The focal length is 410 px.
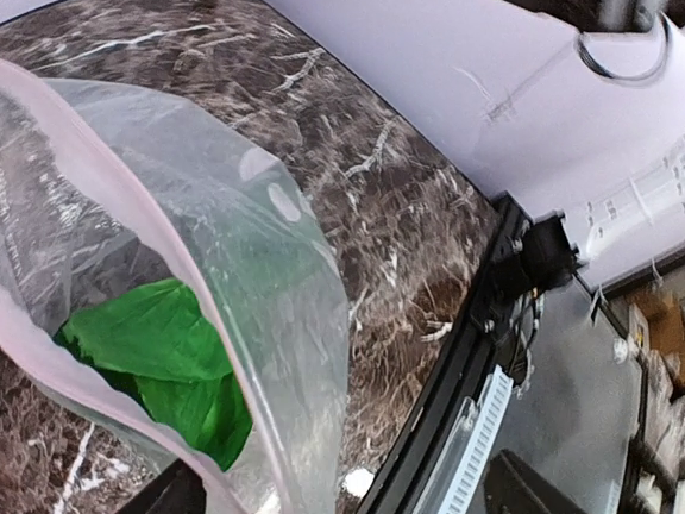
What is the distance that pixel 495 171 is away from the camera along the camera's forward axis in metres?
0.702

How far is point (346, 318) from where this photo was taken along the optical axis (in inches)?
16.12

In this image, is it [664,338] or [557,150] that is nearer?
[557,150]

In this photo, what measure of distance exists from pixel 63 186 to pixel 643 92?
0.773 meters

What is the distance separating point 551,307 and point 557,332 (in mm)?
44

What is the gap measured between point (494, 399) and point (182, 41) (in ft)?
2.073

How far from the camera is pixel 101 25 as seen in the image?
1.389 ft

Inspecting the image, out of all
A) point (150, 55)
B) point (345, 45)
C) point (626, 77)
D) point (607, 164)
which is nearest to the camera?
point (150, 55)

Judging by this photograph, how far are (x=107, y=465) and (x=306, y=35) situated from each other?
2.189 ft

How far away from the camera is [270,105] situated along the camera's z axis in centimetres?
50.4

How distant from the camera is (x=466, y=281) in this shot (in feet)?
1.780

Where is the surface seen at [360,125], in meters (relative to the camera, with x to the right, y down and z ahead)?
(0.027, -0.192, 0.577)

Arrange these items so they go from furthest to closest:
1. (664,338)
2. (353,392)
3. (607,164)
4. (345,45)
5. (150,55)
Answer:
(664,338), (345,45), (607,164), (150,55), (353,392)

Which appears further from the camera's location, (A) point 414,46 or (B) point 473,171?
(B) point 473,171

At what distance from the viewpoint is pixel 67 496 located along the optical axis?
22.3 cm

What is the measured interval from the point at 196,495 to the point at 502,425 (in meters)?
0.470

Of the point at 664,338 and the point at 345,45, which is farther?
the point at 664,338

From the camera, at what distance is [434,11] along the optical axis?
572 mm

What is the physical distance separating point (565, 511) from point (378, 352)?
365mm

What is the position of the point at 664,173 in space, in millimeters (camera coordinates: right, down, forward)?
(350, -92, 342)

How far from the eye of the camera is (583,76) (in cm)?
51.9

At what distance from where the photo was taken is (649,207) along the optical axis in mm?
357

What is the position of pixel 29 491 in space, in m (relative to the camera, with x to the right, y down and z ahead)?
(-0.237, 0.177, 0.208)
